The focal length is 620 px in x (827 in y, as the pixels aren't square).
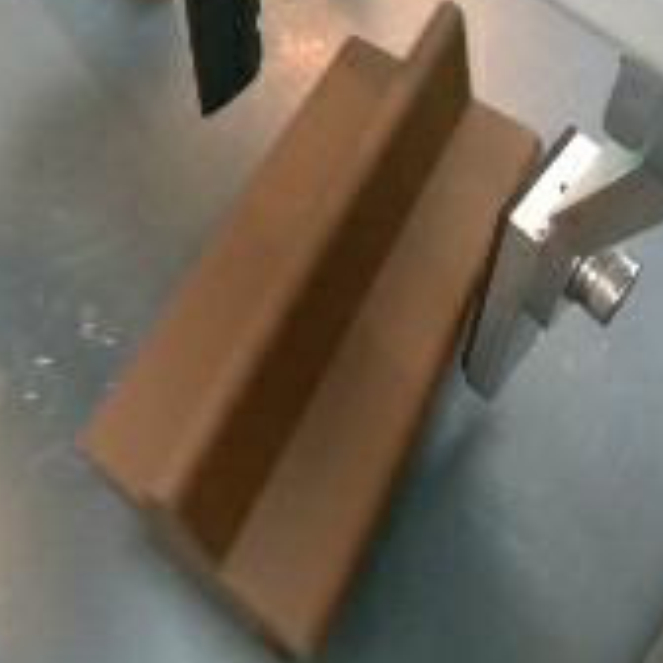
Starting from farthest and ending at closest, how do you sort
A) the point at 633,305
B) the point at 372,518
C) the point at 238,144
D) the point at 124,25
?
1. the point at 124,25
2. the point at 238,144
3. the point at 633,305
4. the point at 372,518

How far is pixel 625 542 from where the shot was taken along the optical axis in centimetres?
13.9

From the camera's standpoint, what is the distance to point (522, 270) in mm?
117

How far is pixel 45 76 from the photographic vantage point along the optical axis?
20.1 cm

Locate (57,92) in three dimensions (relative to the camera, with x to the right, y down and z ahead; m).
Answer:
(-0.090, -0.059, 0.198)

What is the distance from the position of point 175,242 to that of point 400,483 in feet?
0.27

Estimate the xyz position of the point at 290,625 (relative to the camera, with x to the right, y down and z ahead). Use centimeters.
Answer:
(-0.7, 3.8, 10.6)

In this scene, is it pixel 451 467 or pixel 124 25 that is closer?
pixel 451 467

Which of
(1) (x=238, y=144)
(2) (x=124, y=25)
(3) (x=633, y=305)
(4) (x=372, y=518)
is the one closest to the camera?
(4) (x=372, y=518)

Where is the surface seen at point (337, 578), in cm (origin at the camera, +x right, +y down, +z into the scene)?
(0.1, 3.2, 10.9)

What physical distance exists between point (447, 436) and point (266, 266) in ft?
0.18

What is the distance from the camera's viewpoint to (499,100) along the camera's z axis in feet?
0.64

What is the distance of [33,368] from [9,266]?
28 mm

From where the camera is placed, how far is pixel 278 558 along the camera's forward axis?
0.11 meters

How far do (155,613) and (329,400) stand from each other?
5.4 cm

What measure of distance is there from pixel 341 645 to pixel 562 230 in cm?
7.7

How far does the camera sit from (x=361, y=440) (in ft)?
0.39

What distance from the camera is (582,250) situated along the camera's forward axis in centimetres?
11.0

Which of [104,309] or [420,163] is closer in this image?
[420,163]

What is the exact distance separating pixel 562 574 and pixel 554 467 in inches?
0.74

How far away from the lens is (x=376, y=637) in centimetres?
13.2

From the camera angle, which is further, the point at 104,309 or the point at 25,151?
the point at 25,151

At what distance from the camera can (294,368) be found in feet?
0.38
